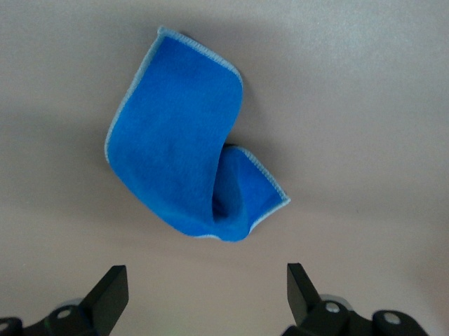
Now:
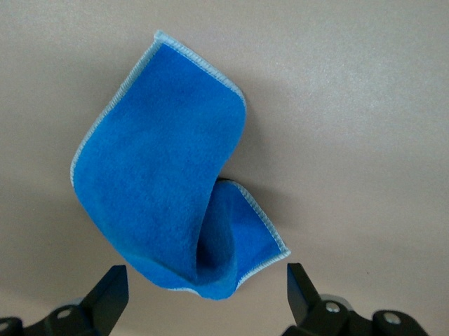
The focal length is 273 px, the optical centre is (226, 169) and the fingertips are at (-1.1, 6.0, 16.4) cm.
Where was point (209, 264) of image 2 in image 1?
[223, 214]
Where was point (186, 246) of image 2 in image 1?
[204, 202]
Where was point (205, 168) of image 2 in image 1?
[212, 140]
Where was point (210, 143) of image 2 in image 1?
[214, 119]
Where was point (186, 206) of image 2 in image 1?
[200, 172]
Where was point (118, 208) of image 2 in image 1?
[148, 178]
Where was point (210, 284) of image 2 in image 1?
[227, 229]
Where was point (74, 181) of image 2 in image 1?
[108, 159]
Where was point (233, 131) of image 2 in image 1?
[232, 107]
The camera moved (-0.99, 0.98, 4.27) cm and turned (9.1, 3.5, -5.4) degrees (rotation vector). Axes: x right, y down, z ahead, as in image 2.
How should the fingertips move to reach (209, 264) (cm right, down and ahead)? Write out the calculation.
Match in image 1: (223, 214)
Lens distortion: small
With the camera's turn undone = (223, 214) rotated by (-9.1, -3.5, 5.4) degrees = (199, 259)
Parallax in x = 199 - 209 = -10 px
Pixels from centre = 199 - 226 = -27 px
Depth = (focal length * move right - pixels from centre * move ahead) / parallax = (273 * (-0.99) - (-27) * 4.27) / (-10) = (-270.27 - (-115.29)) / (-10) = -154.98 / (-10) = 15.5 cm
Right of the camera = (x - centre x) * depth / focal length = (209 - 226) * 15.5 / 273 = -1.0 cm
Down from the camera = (y - centre y) * depth / focal length = (264 - 169) * 15.5 / 273 = 5.4 cm
Offset = (right, down, depth) - fingertips = (-1.0, 5.4, 15.5) - (-1.1, 6.0, 16.4) = (0.1, -0.6, -0.9) cm
Between the fingers? yes
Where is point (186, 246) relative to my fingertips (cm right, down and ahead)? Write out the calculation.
Match in image 1: (204, 202)
Lens distortion: small
With the camera's turn undone = (204, 202) rotated by (-9.1, -3.5, 5.4) degrees = (181, 244)
Parallax in x = 181 - 186 = -5 px, too small to triangulate
Depth by eye ≈ 14.6 cm
Right of the camera = (x - centre x) * depth / focal length = (186 - 226) * 14.6 / 273 = -2.1 cm
Down from the camera = (y - centre y) * depth / focal length = (246 - 169) * 14.6 / 273 = 4.1 cm
Offset = (right, down, depth) - fingertips = (-2.1, 4.1, 14.6) - (-1.1, 6.0, 16.4) = (-1.0, -1.9, -1.8) cm
Between the fingers? no
